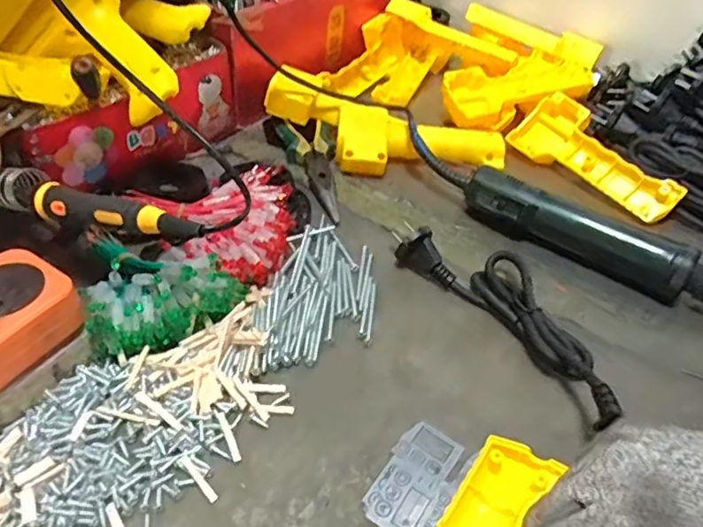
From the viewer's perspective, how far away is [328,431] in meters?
0.349

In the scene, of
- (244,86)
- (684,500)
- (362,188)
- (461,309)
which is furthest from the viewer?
(244,86)

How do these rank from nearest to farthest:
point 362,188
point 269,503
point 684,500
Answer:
point 684,500, point 269,503, point 362,188

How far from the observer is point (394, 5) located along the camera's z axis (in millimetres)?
680

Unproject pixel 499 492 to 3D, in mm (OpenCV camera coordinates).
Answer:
(79, 123, 311)

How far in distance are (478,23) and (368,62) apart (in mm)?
138

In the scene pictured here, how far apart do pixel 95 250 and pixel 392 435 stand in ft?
0.824

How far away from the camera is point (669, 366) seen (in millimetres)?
402

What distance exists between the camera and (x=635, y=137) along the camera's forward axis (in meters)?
0.564

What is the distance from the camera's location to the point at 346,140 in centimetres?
53.8

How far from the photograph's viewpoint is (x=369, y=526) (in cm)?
31.1

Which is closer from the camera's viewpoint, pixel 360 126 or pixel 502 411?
pixel 502 411

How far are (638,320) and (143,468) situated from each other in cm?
35.8

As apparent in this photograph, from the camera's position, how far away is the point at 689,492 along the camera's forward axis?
0.211m

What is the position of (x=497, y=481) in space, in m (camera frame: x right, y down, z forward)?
(0.079, 0.119, 0.317)

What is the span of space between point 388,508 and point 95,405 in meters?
0.180

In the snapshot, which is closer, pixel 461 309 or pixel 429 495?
pixel 429 495

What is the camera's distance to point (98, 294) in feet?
1.224

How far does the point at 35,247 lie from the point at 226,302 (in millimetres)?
161

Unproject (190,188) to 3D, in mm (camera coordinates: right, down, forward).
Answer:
(-144, -67, 522)

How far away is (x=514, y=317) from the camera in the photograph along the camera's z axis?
40.8 centimetres

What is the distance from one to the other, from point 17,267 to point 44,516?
0.139 m

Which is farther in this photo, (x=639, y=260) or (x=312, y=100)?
(x=312, y=100)
